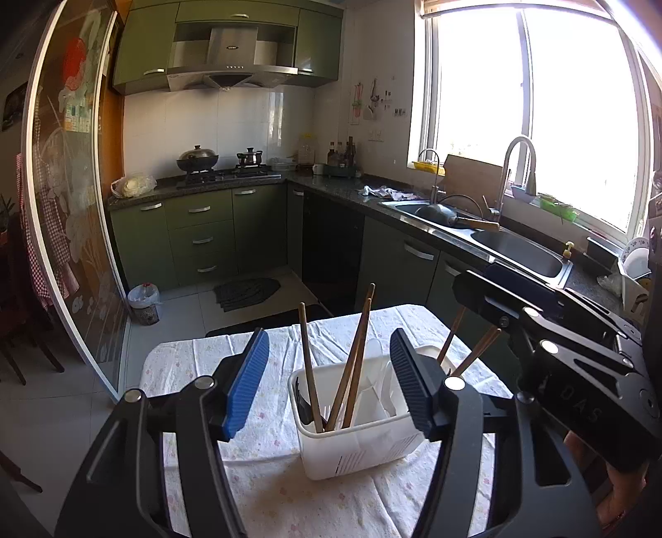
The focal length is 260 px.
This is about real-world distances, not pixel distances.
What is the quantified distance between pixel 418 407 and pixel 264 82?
2267 mm

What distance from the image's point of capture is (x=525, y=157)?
88.4 centimetres

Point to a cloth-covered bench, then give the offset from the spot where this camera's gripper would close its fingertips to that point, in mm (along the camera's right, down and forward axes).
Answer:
(265, 476), offset (-75, 208, 92)

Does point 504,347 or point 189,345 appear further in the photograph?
point 504,347

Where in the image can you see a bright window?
(534, 95)

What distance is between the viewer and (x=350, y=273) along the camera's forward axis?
4.166 feet

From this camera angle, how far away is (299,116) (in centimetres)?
205.0

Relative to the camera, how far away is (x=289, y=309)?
5.486ft

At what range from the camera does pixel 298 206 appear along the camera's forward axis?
1.628 meters

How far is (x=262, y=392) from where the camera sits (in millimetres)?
339

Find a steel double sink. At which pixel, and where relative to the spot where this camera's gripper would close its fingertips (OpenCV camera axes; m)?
(488, 236), offset (0.652, -0.177, 0.757)

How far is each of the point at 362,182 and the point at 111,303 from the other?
1.793m

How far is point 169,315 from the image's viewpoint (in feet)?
4.889

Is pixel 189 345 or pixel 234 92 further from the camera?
pixel 234 92

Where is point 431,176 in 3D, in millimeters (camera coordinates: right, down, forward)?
(605, -558, 1342)

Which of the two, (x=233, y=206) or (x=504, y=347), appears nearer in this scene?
(x=504, y=347)

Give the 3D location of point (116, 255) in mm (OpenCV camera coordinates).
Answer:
(-1439, -109, 1275)

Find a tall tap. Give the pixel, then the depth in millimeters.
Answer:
(506, 166), 804 millimeters

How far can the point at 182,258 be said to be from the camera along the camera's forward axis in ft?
5.144

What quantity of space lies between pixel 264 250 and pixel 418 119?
1.445 meters

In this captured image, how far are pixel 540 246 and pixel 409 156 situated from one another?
0.979 m
